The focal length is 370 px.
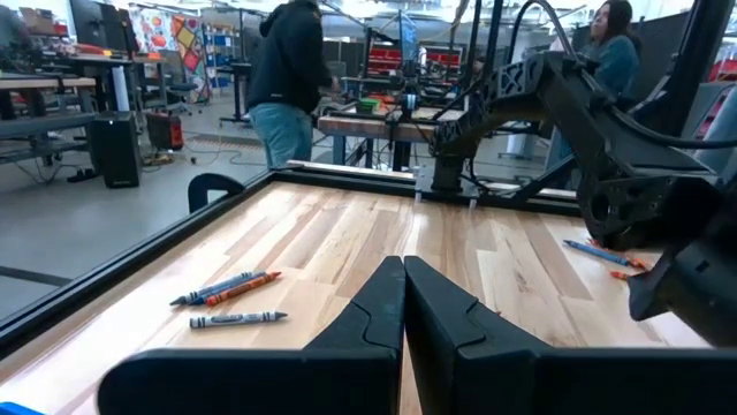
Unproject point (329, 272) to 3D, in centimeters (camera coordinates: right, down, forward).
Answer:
(-5.2, 7.8, 47.0)

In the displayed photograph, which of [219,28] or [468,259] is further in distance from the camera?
[219,28]

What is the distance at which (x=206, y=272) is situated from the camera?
450 millimetres

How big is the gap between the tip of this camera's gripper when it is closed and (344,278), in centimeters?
36.0

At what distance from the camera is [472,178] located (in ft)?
2.554

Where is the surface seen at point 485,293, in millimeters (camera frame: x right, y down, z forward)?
(138, 100, 450)

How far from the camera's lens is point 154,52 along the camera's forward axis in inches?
176.90

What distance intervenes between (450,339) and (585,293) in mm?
479

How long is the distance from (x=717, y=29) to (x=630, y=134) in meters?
0.501

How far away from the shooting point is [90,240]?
2.368 metres

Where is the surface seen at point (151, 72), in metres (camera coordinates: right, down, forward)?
(-2.774, -1.749, 4.664)

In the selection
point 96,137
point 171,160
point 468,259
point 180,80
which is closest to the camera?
point 468,259

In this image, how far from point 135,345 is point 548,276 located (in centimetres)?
48.2

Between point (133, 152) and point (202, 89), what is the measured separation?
6.430 ft

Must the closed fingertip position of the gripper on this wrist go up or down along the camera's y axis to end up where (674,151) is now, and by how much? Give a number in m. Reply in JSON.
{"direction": "up", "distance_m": 0.062}

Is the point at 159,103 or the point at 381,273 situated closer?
the point at 381,273

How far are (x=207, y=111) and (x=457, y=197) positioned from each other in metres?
5.627

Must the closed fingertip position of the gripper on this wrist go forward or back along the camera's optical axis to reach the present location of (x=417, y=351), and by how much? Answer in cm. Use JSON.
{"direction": "back", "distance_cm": 2.3}

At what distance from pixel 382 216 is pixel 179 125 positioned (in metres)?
4.732

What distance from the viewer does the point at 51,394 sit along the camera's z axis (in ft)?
0.912

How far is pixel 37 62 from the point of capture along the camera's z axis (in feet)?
10.970

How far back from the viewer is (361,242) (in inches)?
22.00

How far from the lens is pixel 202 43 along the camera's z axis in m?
4.770

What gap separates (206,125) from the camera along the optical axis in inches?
213.96

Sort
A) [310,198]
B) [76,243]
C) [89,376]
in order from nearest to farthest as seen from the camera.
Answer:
[89,376] < [310,198] < [76,243]

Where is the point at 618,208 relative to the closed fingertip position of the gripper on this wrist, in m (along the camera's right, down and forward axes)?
(0.144, -0.021, 0.121)
